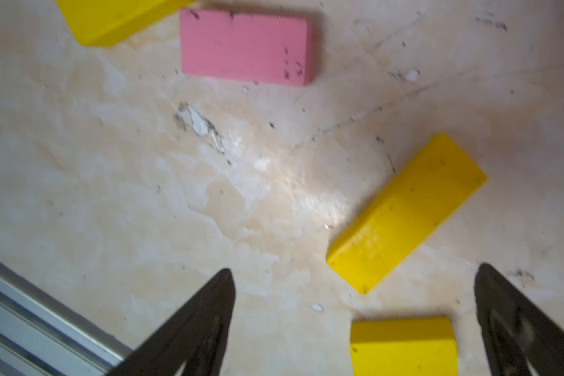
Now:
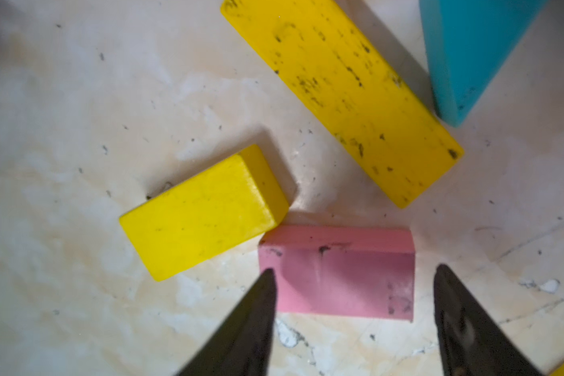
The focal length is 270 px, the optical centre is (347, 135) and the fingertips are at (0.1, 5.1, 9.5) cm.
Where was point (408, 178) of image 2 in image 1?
out of view
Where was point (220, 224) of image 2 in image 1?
out of view
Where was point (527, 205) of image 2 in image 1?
[394, 0]
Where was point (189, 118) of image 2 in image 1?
out of view
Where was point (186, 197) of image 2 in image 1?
out of view
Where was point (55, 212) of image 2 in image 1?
out of view
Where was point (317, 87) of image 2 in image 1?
out of view
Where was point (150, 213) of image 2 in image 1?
out of view
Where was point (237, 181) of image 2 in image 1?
out of view
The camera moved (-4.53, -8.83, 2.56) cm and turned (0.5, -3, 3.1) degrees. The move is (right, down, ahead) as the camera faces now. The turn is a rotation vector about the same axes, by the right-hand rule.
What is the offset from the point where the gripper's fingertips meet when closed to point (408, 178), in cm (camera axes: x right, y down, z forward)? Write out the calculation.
In image 1: out of view, so can't triangulate
Estimated depth ≈ 9.5 cm
Right of the camera = (x - centre x) · depth / focal length = (408 - 347) · 9.5 / 270 = 2.1 cm
Down from the camera = (y - centre y) · depth / focal length = (178 - 135) · 9.5 / 270 = 1.5 cm
Offset = (right, down, depth) - fingertips = (2.1, 1.5, 9.5) - (0.1, 5.1, 9.5) = (2.0, -3.6, 0.0) cm
Between the fingers? no
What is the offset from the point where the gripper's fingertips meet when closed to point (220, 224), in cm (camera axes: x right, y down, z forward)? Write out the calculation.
In image 1: out of view, so can't triangulate
Estimated depth ≈ 10.2 cm
Right of the camera ≈ -4.8 cm
Down from the camera ≈ 3.1 cm
Offset = (right, down, depth) - fingertips = (-4.8, 3.1, 10.2) - (0.1, 5.1, 9.5) = (-4.9, -2.0, 0.7) cm
Between the fingers? maybe
